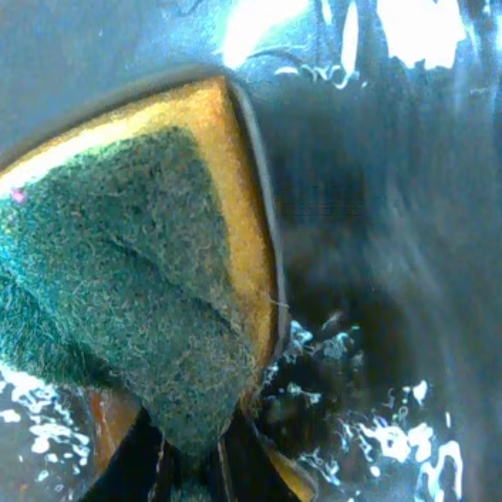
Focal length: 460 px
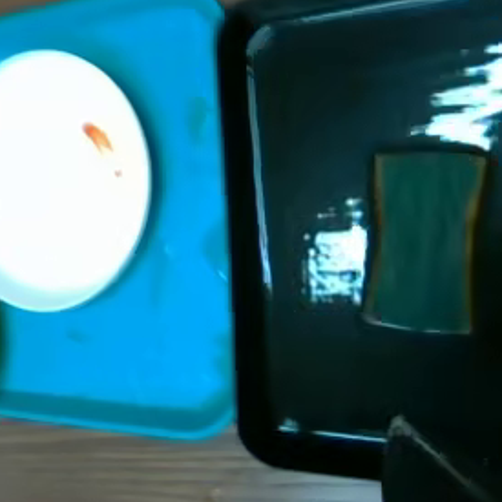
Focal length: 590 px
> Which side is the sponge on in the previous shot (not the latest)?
left
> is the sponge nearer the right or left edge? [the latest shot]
right
